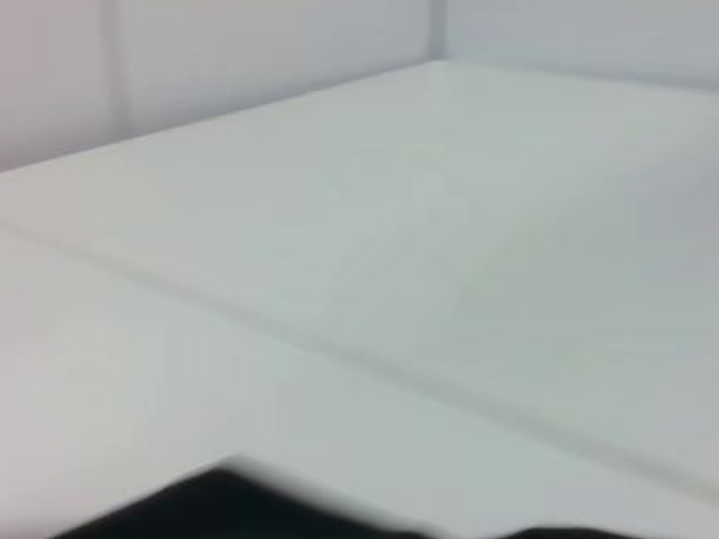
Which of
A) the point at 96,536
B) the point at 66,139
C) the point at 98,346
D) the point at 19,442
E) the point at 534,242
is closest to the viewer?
the point at 96,536

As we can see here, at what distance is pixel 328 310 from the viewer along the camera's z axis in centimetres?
53.0

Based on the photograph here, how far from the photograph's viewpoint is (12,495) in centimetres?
38.3

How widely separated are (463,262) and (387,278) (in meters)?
0.050

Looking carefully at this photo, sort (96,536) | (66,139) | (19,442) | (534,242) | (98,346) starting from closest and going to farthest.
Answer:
1. (96,536)
2. (19,442)
3. (98,346)
4. (534,242)
5. (66,139)

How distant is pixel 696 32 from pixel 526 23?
0.621 feet

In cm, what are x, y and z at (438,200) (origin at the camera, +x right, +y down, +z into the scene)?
(5.5, -4.8, 69.5)

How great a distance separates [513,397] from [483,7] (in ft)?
2.465

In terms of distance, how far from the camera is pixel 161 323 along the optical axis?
1.721 ft

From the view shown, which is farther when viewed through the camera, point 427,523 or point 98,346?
point 98,346

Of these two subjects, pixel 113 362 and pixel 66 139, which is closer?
pixel 113 362

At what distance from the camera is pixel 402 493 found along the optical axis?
1.212ft

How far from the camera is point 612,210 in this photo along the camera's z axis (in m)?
0.660

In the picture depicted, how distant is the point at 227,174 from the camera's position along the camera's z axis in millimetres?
779

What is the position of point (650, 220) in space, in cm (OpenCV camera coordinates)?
(18.8, -3.2, 63.9)

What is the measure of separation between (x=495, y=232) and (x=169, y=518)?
13.24 inches

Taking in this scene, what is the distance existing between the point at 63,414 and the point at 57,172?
1.308 ft

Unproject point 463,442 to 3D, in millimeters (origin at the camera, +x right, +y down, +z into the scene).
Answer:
(42, 70, 400)

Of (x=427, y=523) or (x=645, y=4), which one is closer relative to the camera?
(x=427, y=523)

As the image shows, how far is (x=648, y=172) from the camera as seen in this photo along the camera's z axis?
73.8 cm

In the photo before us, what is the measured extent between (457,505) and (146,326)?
0.731 feet

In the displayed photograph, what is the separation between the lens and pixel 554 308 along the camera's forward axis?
20.39 inches

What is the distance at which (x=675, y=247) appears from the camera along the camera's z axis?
593 mm
